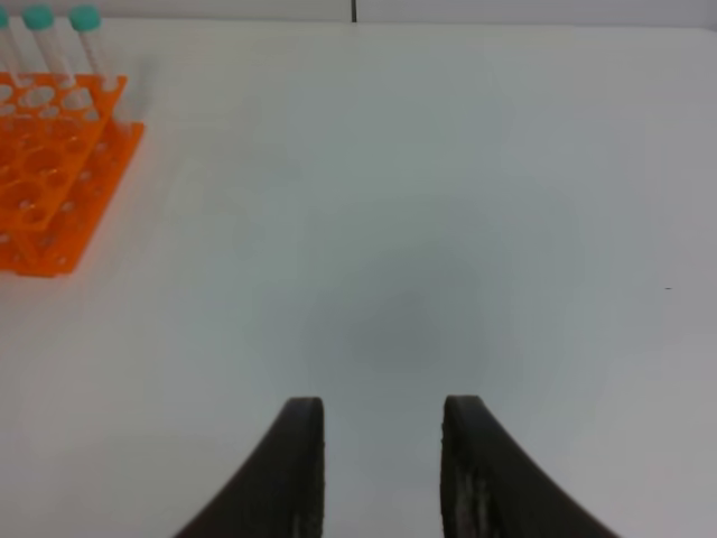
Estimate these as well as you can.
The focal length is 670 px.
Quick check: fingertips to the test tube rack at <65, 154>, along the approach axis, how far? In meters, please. around 0.347 m
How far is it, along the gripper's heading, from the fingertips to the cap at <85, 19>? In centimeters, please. around 38.0 cm
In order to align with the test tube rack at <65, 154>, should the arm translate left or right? left
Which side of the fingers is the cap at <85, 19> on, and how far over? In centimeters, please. left: 18.1 cm
